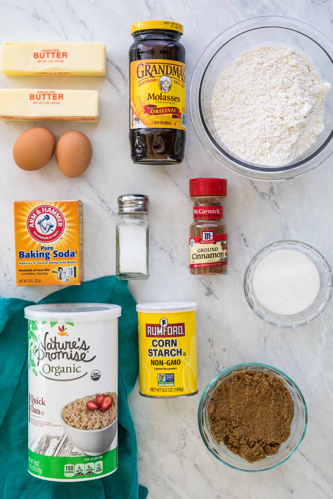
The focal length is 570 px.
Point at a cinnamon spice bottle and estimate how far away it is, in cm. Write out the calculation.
Pixel: (207, 227)
Opposite edges: (207, 178), (208, 274)
Apparent span = √((208 − 207)² + (274 − 178)²) = 96 px
Real span ≈ 11.0 cm
Distance = focal length × real span / apparent span = 570 × 11.0 / 96 = 65.3 cm
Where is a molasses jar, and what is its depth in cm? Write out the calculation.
Pixel: (156, 93)
Opposite edges: (158, 20), (158, 164)
Apparent span = 164 − 20 = 144 px
Real span ≈ 15.9 cm
Distance = focal length × real span / apparent span = 570 × 15.9 / 144 = 62.9 cm
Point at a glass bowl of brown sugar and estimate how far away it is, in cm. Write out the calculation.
Pixel: (252, 414)
Opposite edges: (202, 394), (301, 440)
Apparent span = √((301 − 202)² + (440 − 394)²) = 109 px
Real span ≈ 12.2 cm
Distance = focal length × real span / apparent span = 570 × 12.2 / 109 = 63.8 cm
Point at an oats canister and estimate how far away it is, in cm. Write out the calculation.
Pixel: (72, 390)
Opposite edges: (72, 480), (74, 303)
Apparent span = √((74 − 72)² + (480 − 303)²) = 177 px
Real span ≈ 18.4 cm
Distance = focal length × real span / apparent span = 570 × 18.4 / 177 = 59.3 cm
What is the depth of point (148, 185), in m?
0.681
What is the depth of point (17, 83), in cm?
67.4
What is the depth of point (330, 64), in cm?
66.5
